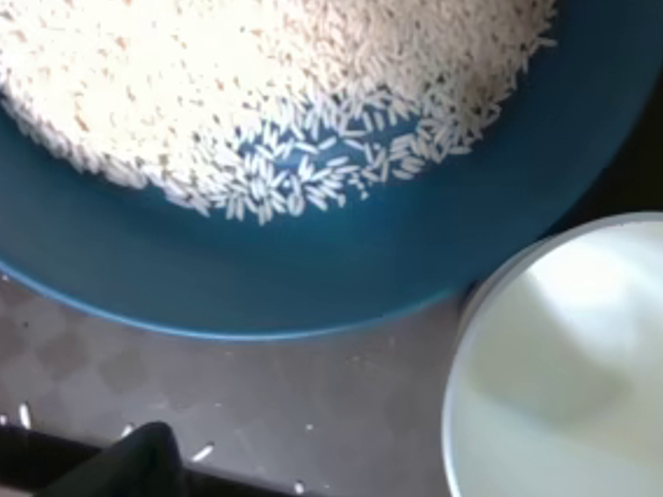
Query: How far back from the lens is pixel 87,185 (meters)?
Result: 0.214
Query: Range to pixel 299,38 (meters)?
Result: 0.211
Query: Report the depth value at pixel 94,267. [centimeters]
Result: 18.9
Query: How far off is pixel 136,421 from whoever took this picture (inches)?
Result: 9.0
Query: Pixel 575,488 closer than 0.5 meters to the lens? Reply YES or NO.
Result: YES
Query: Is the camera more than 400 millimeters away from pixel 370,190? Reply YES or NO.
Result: NO
